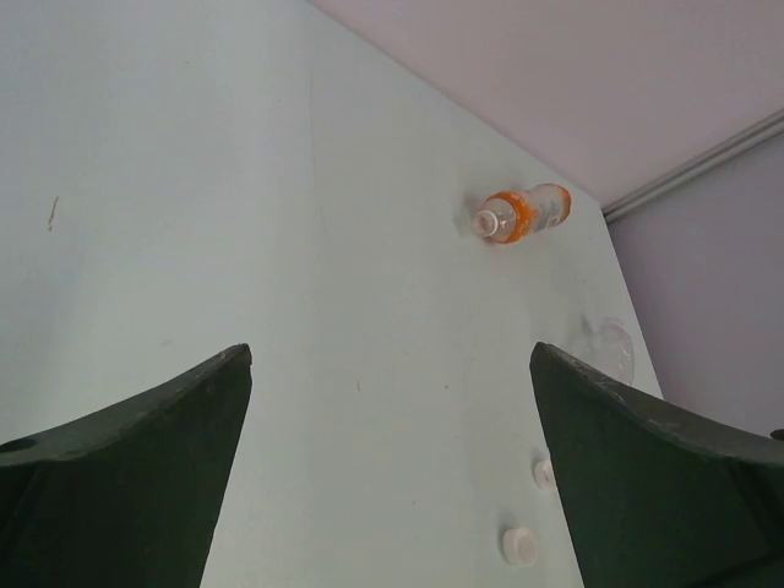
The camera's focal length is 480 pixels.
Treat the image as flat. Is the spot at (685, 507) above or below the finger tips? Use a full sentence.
In the image, the spot at (685, 507) is below the finger tips.
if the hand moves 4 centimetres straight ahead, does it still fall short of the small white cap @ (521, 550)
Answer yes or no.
no
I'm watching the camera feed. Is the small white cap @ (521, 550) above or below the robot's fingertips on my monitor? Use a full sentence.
In the picture, the small white cap @ (521, 550) is below the robot's fingertips.
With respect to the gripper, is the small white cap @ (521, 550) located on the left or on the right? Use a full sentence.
To bring the tool in line with the small white cap @ (521, 550), nudge it right.
